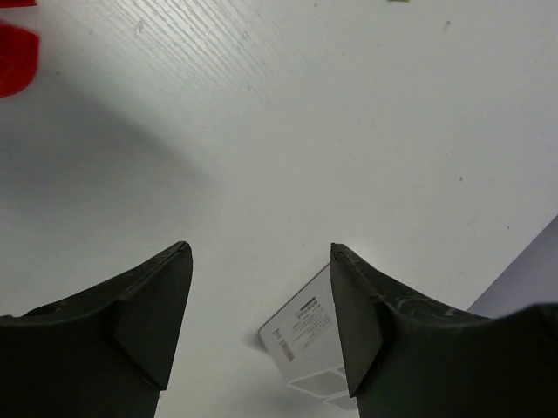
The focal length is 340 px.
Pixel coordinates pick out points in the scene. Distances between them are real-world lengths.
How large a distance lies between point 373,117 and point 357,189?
0.075m

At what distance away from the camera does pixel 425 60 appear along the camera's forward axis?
310 mm

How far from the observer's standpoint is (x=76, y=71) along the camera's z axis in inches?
7.52

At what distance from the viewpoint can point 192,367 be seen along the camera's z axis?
37.4 cm

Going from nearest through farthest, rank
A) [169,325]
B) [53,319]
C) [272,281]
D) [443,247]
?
[53,319] → [169,325] → [272,281] → [443,247]

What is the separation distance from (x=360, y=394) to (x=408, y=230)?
375 mm

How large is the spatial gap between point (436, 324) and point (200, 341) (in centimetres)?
33.5

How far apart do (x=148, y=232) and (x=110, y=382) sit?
19.9 centimetres

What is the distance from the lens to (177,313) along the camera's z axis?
0.419ft

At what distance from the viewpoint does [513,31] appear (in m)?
0.345

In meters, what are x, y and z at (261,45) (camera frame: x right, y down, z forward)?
(-0.008, -0.114, 0.233)

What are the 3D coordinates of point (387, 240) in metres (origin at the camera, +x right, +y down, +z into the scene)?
(0.145, 0.036, 0.430)

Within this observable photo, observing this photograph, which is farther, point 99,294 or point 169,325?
point 169,325

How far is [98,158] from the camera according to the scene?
0.719 ft

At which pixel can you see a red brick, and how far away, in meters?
[17, 59], 0.169 meters

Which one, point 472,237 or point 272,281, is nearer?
point 272,281

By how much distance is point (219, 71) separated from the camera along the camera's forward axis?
0.750 feet

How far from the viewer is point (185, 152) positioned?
0.807 ft
